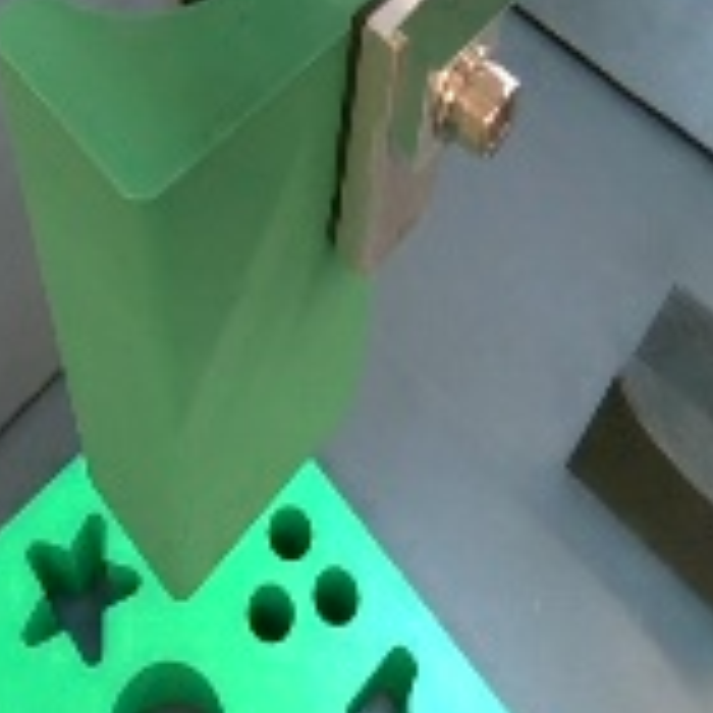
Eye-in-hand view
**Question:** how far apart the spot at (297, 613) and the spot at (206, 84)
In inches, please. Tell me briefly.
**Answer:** approx 11.3 inches

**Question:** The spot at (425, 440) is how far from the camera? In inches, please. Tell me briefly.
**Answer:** The depth is 18.9 inches.

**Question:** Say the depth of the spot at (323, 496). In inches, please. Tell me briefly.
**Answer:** I'd say 15.8 inches.

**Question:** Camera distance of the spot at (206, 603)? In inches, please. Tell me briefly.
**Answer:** Somewhere near 14.6 inches.

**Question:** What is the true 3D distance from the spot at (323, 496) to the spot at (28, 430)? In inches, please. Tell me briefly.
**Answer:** Just about 7.1 inches.

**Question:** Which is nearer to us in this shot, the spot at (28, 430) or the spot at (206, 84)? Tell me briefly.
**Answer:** The spot at (206, 84), it seems.

